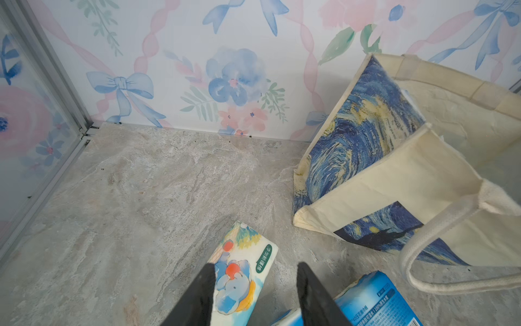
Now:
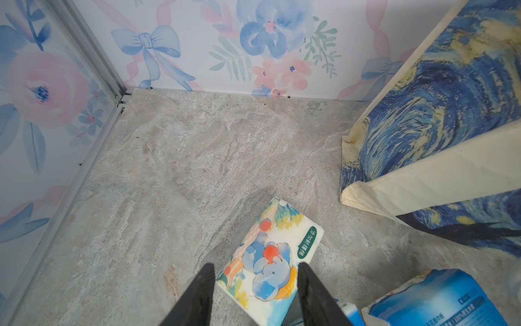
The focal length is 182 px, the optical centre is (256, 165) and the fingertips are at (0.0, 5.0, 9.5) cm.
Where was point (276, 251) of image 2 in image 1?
[237, 268]
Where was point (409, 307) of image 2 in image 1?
[344, 304]
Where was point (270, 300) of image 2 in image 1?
[231, 313]
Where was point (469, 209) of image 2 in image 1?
[374, 220]
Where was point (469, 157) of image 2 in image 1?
[366, 183]
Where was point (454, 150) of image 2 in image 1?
[357, 178]
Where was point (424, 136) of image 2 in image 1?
[342, 169]
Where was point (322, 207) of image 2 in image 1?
[278, 229]
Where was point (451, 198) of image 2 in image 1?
[363, 213]
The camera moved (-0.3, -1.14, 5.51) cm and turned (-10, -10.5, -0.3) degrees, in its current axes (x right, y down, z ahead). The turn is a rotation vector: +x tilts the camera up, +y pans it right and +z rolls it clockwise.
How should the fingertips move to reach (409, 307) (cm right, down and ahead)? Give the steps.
In image 1: (344, 304)
Lens distortion: small
Corrected for the turn = (344, 304) rotated by (10, 10.5, 0.3) degrees = (376, 271)
Shift in y = 271 − 307 = -36 px
Pixels from centre = 271 − 165 = 106 px
Depth = (focal length × move down − pixels from centre × move ahead) ÷ shift = (182 × (-1.14) − 106 × 5.51) ÷ (-36) = (-207.48 − 584.06) ÷ (-36) = -791.54 ÷ (-36) = 22.0 cm
Right of the camera ≈ 18.6 cm
Down from the camera ≈ 16.0 cm
Offset = (right, down, depth) − fingertips = (18.6, 16.0, 22.0) − (0.0, 5.0, 9.5) = (18.6, 11.0, 12.5) cm
If I closed now, would that point be between the fingertips? no
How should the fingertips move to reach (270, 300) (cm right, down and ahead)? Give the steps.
In image 1: (231, 313)
Lens distortion: small
Corrected for the turn = (231, 313) rotated by (10, 10.5, 0.3) degrees = (265, 265)
Shift in y = 265 − 300 = -35 px
Pixels from centre = 265 − 165 = 100 px
Depth = (focal length × move down − pixels from centre × move ahead) ÷ shift = (182 × (-1.14) − 100 × 5.51) ÷ (-35) = (-207.48 − 551) ÷ (-35) = -758.48 ÷ (-35) = 21.7 cm
Right of the camera ≈ 1.7 cm
Down from the camera ≈ 15.0 cm
Offset = (right, down, depth) − fingertips = (1.7, 15.0, 21.7) − (0.0, 5.0, 9.5) = (1.7, 10.0, 12.2) cm
If I closed now, would that point be between the fingertips? no
